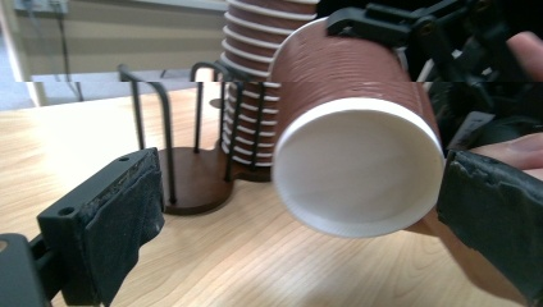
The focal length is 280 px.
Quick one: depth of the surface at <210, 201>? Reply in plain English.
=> The depth of the surface at <210, 201> is 27.8 centimetres.
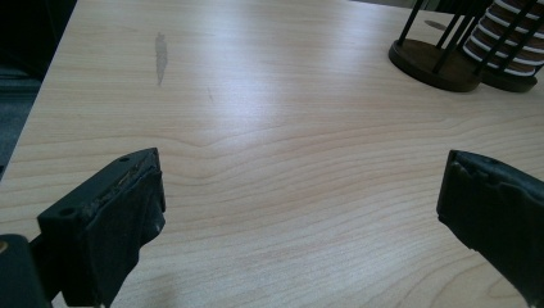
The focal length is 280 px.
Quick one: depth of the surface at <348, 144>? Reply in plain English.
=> The depth of the surface at <348, 144> is 19.9 centimetres.
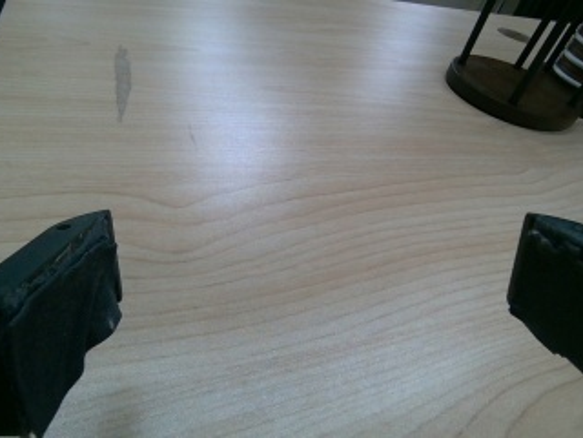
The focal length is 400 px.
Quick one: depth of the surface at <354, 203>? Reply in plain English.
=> The depth of the surface at <354, 203> is 19.6 centimetres.
